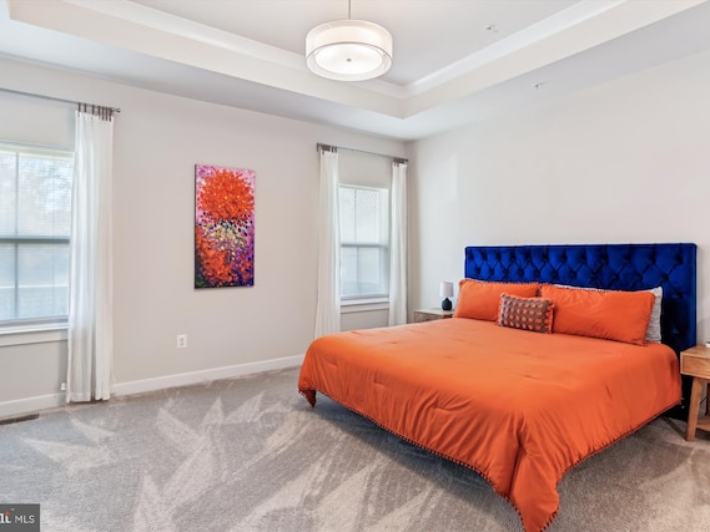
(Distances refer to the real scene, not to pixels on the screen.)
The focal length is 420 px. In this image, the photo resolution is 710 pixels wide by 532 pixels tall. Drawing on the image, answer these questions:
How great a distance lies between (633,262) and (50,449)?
14.5 ft

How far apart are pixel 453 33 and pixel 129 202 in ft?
10.2

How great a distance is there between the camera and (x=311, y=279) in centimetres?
480

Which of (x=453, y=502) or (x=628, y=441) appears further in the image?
(x=628, y=441)

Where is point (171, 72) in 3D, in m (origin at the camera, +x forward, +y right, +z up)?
(3.38, -1.48, 1.56)

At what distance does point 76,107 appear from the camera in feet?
11.2

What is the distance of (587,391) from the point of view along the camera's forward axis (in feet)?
7.01

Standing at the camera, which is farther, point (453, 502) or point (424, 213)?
point (424, 213)

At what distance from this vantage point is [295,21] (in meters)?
3.22

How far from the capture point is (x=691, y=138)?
3181mm

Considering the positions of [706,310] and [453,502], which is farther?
[706,310]

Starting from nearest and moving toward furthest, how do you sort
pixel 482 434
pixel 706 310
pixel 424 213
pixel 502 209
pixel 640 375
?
pixel 482 434 < pixel 640 375 < pixel 706 310 < pixel 502 209 < pixel 424 213

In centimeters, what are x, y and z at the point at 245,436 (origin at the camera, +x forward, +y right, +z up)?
(285, -74, -116)

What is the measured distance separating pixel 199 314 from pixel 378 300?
87.6 inches

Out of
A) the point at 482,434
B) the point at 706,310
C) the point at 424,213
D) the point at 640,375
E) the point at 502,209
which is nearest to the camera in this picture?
the point at 482,434

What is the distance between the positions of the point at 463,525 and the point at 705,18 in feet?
10.8

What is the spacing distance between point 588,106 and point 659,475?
9.75ft

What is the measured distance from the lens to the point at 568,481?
2.26 m

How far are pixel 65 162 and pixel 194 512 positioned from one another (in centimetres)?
297

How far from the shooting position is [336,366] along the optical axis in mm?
2998

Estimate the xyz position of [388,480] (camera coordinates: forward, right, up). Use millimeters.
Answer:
(2296, 184, -1171)

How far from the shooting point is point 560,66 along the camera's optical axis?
3.30m

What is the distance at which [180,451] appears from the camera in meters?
2.63
